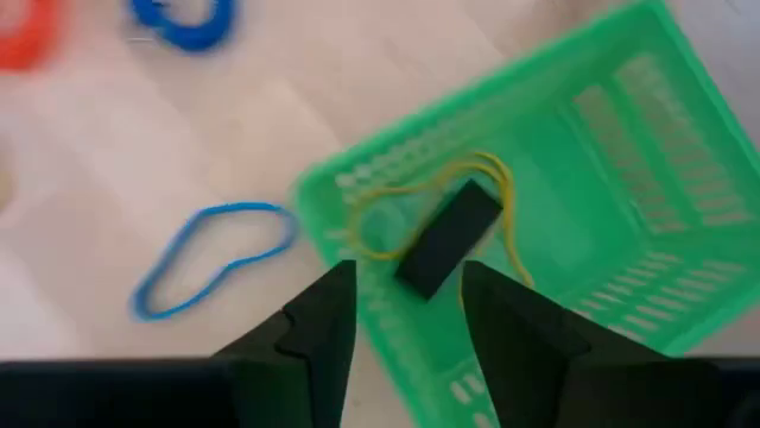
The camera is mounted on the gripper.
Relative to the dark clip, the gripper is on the left.
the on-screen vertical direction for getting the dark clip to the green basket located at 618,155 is up
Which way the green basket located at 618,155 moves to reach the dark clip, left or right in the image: left.
